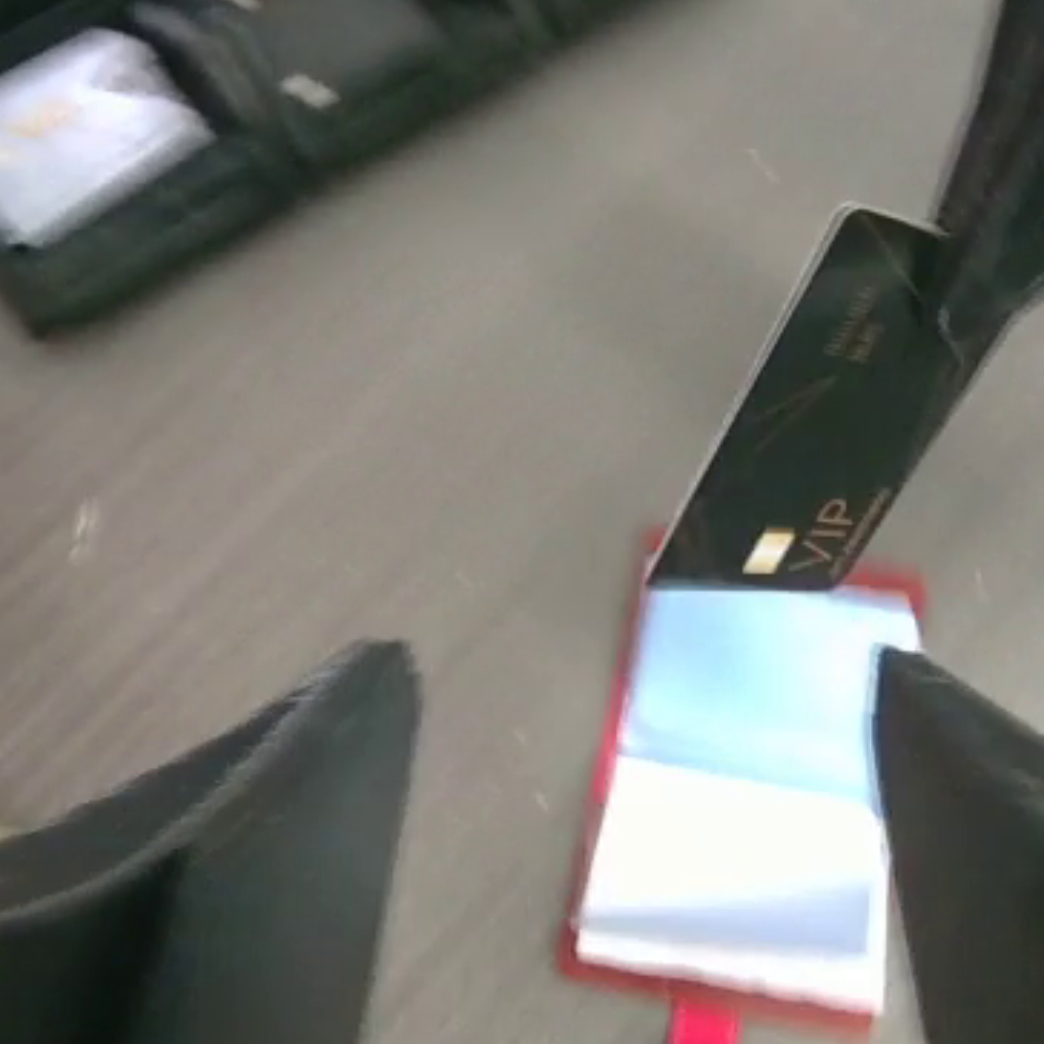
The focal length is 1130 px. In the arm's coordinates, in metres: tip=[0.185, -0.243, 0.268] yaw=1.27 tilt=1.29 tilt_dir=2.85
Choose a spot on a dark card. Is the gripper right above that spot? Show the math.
Dark card: at (856, 382)
Going straight down, the gripper lands at: (662, 884)
Offset right in the picture ~ 0.039 m
Offset up in the picture ~ 0.068 m
Picture right, in the arm's axes = (cos(yaw), sin(yaw)) = (cos(1.27), sin(1.27)) = (0.296, 0.955)
Picture up, in the arm's axes = (-sin(yaw), cos(yaw)) = (-0.955, 0.296)
Move = offset right * picture right + offset up * picture up = 0.039 * (0.296, 0.955) + 0.068 * (-0.955, 0.296) = (-0.053, 0.057) m
New position = tip + move = (0.185, -0.243) + (-0.053, 0.057) = (0.132, -0.186) m
Distance to move = sqrt((-0.053)**2 + 0.057**2) = 0.078 m
Lined up (within 0.02 m)? 0.078 >= 0.02, so no
